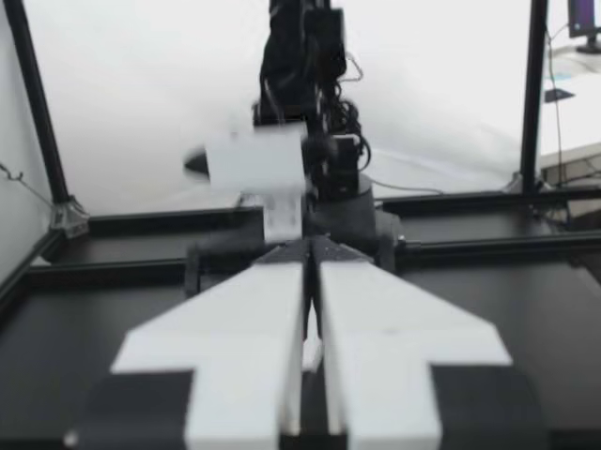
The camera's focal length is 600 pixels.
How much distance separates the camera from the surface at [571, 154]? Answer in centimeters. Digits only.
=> 108.6
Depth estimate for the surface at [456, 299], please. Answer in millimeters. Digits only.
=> 685
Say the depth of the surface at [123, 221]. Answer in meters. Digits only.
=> 0.945
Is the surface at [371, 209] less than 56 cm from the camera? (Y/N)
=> N.
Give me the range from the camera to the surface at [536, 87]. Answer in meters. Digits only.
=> 0.877
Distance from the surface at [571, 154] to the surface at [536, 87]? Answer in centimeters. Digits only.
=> 26.2
